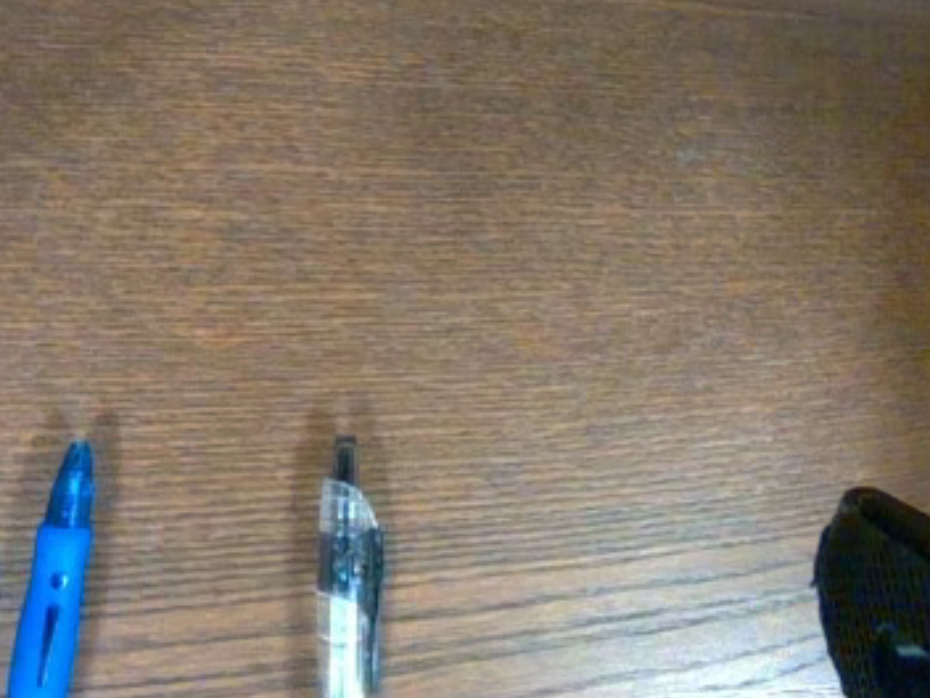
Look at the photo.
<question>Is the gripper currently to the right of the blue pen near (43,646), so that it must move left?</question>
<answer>yes</answer>
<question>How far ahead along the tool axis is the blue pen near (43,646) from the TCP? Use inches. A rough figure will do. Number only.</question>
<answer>2</answer>
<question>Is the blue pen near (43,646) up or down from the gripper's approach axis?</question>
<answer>down</answer>
